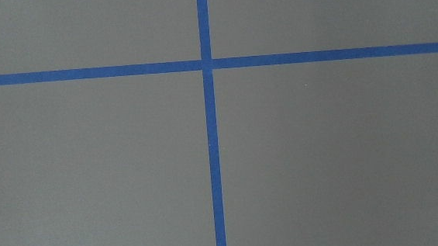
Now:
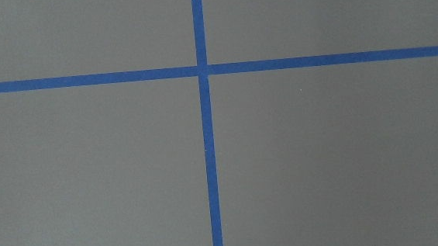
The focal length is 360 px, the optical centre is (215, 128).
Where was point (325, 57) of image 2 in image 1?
[331, 52]
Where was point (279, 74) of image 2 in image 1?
[284, 69]
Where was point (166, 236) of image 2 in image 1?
[168, 231]
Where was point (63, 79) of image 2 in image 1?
[66, 72]
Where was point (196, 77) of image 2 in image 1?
[200, 72]
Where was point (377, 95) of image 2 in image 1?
[382, 91]
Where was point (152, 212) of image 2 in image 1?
[154, 206]
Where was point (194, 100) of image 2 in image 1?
[197, 94]
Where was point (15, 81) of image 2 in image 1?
[18, 73]
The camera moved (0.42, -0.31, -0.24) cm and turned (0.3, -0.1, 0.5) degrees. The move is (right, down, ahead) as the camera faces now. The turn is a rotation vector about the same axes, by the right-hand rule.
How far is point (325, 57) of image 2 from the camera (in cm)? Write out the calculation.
Same point in image 1: (331, 52)
Lens distortion: small
Without the rotation = (331, 52) rotated by (-0.3, 0.1, -0.5) degrees = (331, 53)
Shift in x = 331 − 325 = 6 px, too small to triangulate
Depth ≈ 35.7 cm
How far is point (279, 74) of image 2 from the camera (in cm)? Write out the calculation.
Same point in image 1: (284, 69)
Lens distortion: small
Without the rotation = (284, 69) rotated by (-0.3, 0.1, -0.5) degrees = (284, 70)
Shift in x = 284 − 279 = 5 px, too small to triangulate
Depth ≈ 35.7 cm
